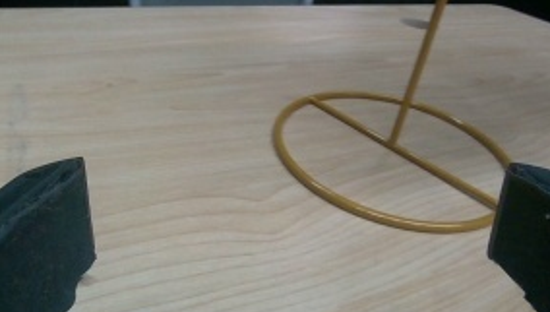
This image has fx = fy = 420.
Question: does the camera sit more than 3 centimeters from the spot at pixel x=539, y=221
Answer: yes

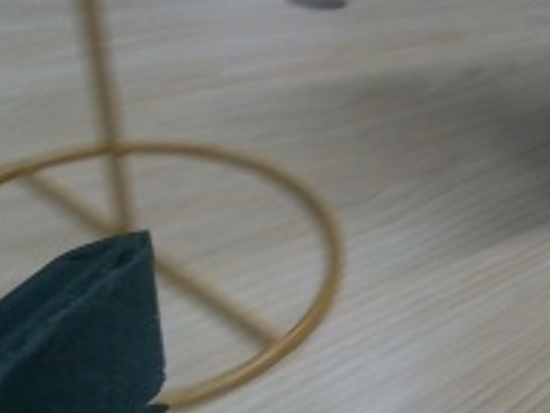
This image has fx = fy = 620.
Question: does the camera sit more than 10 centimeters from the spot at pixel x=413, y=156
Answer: yes

